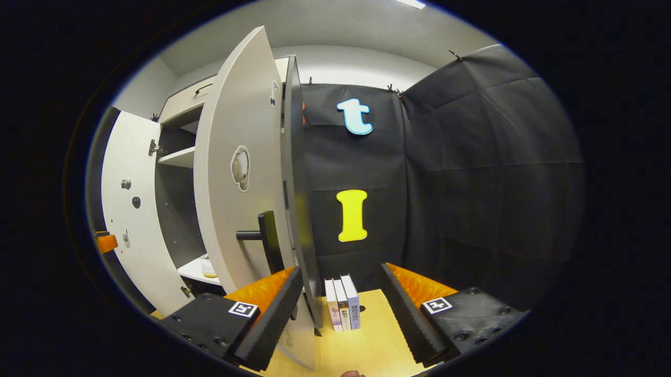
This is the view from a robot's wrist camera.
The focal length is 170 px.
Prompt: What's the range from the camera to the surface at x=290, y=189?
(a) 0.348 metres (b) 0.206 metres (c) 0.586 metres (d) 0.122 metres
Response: (a)

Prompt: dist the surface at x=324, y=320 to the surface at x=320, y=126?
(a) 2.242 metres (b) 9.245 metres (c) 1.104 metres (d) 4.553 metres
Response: (c)

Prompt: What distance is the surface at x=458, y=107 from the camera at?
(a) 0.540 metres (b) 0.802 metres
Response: (a)

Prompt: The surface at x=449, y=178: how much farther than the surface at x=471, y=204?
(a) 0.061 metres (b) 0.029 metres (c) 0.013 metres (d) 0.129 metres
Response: (d)

